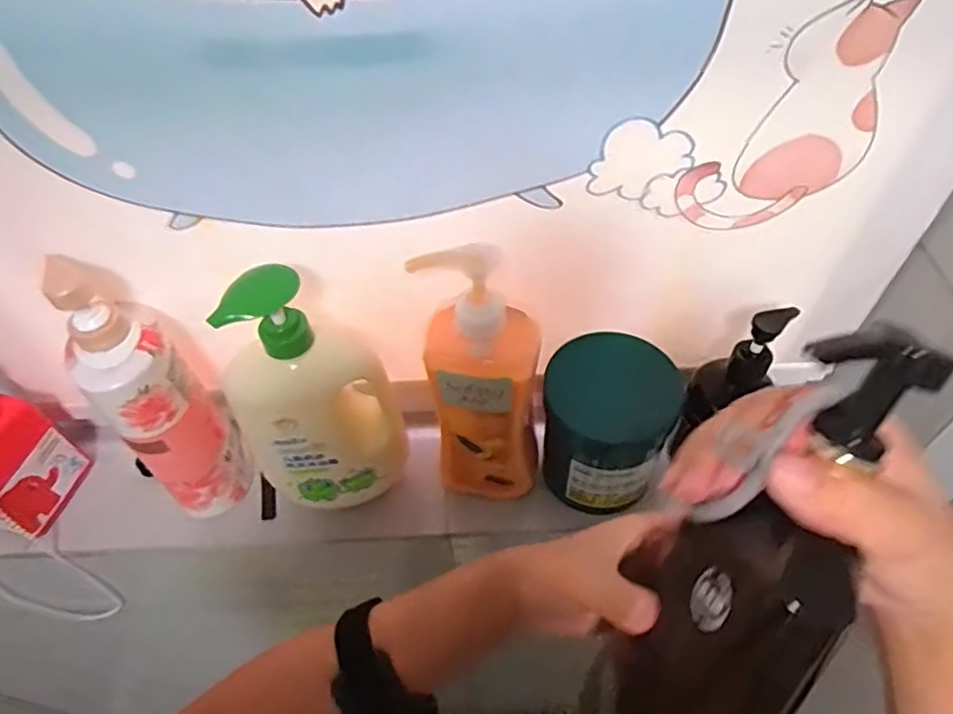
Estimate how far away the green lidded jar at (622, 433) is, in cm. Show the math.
Edge pixels: (609, 331), (609, 513)
Actual span: about 16.2 cm
Span in pixels = 513 - 331 = 182 px
Focal length: about 630 px
Distance = focal length * actual span / span in pixels = 630 * 16.2 / 182 = 56.1 cm
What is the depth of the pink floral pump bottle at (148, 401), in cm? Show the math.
Edge pixels: (44, 266), (239, 501)
Actual span: about 25.3 cm
Span in pixels = sqrt((239 - 44)^2 + (501 - 266)^2) = 305 px
Distance = focal length * actual span / span in pixels = 630 * 25.3 / 305 = 52.3 cm
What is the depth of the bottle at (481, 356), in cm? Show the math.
Edge pixels: (463, 245), (508, 498)
Actual span: about 20.1 cm
Span in pixels = sqrt((508 - 463)^2 + (498 - 245)^2) = 257 px
Distance = focal length * actual span / span in pixels = 630 * 20.1 / 257 = 49.3 cm
